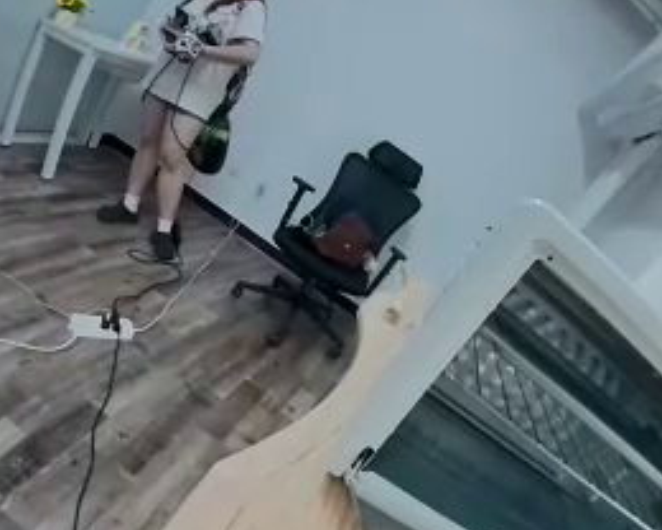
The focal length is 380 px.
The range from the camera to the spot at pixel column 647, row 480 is 0.7 feet.
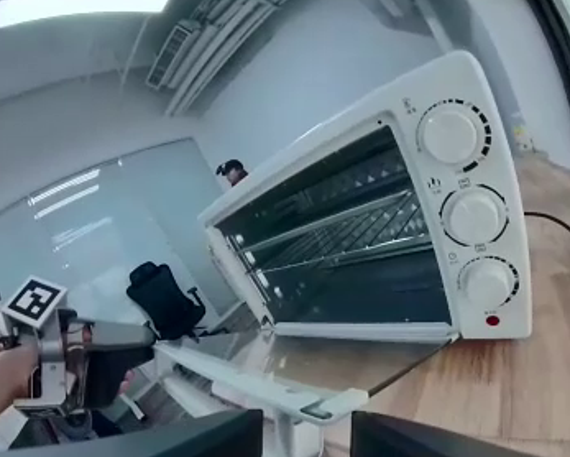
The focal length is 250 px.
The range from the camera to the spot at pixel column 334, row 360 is 1.0 feet.
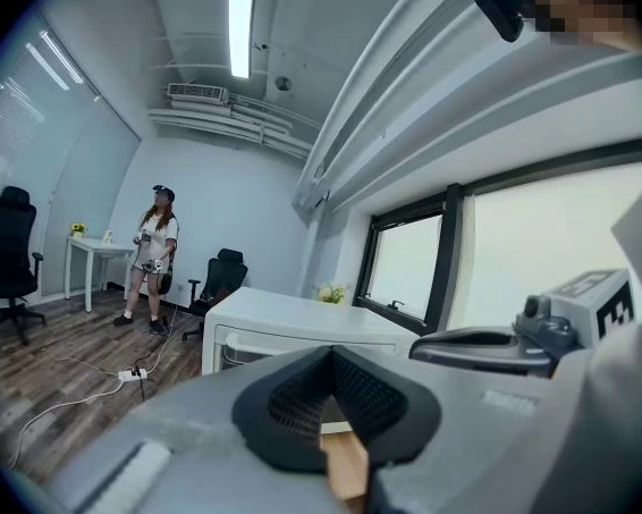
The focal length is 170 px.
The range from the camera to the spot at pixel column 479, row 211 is 2.4 feet.
